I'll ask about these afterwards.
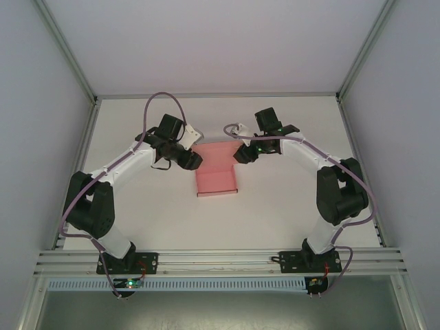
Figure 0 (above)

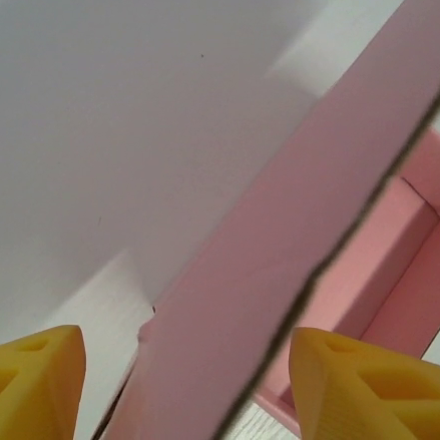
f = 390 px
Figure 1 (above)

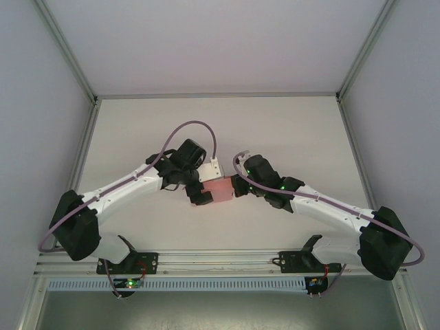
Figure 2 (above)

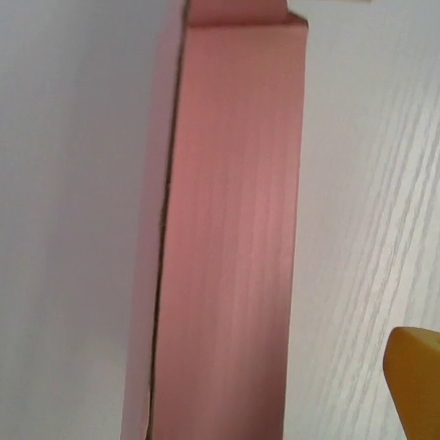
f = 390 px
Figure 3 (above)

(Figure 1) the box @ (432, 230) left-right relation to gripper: Right
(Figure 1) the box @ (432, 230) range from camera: 234 millimetres
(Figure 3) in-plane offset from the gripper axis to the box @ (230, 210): Right 9 millimetres, then up 23 millimetres
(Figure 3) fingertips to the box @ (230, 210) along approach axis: 25 millimetres
